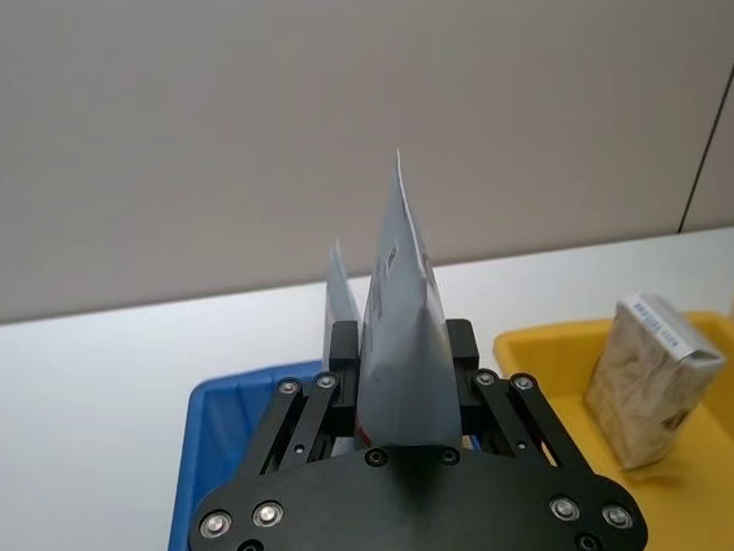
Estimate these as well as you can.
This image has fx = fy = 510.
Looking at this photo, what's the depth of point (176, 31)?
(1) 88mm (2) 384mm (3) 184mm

2

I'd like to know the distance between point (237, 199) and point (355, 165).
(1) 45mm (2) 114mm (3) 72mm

2

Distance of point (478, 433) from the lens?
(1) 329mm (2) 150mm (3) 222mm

2

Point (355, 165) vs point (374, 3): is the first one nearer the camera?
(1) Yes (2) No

2

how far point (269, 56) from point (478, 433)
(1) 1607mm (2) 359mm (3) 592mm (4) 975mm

2

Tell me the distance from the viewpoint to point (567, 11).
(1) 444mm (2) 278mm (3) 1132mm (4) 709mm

1

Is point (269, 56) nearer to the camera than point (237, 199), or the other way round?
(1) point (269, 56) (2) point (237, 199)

1

